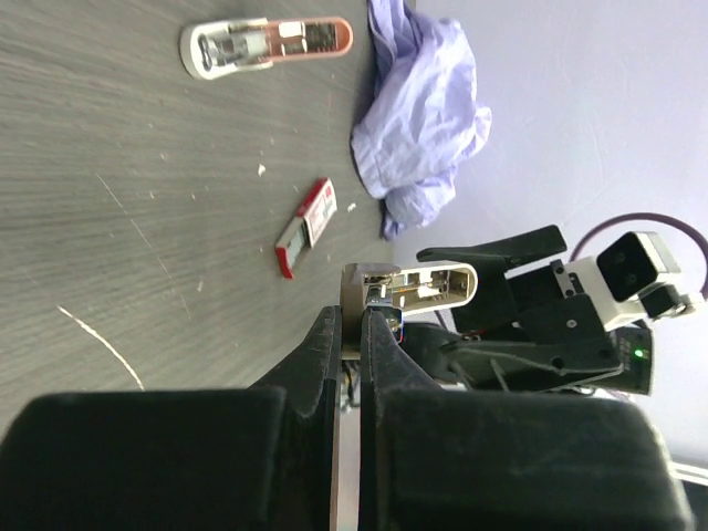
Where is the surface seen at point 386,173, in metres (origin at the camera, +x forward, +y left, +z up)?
(0.562, -0.042, 0.122)

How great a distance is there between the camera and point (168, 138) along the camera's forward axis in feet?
0.78

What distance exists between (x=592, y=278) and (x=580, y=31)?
59.6 centimetres

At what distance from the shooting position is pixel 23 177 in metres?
0.17

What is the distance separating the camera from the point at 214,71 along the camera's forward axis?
25.1 centimetres

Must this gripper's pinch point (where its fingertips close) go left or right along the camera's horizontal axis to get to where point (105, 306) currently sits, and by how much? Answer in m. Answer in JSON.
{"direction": "left", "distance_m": 0.119}

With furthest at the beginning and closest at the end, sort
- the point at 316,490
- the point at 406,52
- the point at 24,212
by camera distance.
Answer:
the point at 406,52
the point at 24,212
the point at 316,490

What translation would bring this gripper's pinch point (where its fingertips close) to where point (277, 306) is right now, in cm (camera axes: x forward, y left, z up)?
(24.1, 6.7, -1.9)

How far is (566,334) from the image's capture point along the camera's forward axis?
0.997 feet

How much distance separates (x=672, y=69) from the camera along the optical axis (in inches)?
27.22

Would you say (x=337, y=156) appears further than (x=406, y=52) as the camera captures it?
No

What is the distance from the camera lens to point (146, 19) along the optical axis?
212 millimetres

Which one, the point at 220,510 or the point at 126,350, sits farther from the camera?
the point at 126,350

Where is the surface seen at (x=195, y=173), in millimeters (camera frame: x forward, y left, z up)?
(261, 96, 57)

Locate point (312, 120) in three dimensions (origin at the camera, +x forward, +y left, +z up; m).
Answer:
(0.412, 0.040, 0.140)

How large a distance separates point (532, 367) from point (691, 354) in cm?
67.3

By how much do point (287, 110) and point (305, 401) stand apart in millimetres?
331

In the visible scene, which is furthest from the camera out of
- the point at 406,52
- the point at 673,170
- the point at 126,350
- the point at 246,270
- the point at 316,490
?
the point at 673,170

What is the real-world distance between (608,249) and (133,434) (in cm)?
35.6

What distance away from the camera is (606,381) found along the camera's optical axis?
351 mm

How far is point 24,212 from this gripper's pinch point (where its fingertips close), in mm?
133

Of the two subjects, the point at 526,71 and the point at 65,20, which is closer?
the point at 65,20

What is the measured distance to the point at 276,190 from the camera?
36.2cm

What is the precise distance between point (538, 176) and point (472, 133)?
0.27m

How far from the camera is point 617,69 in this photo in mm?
713

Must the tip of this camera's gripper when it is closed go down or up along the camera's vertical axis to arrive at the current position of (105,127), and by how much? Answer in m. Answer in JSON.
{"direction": "up", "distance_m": 0.081}

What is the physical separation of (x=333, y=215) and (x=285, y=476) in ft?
1.52
